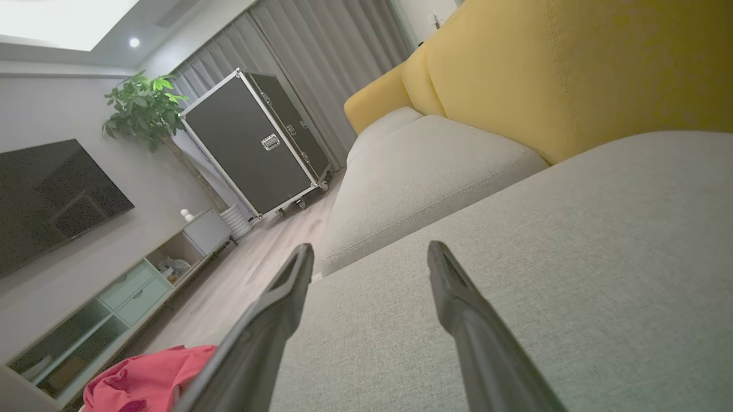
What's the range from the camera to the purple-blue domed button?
This image doesn't seem to have a purple-blue domed button in it.

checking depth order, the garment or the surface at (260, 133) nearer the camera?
The garment

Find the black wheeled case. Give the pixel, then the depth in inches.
(251, 143), 98.1 in

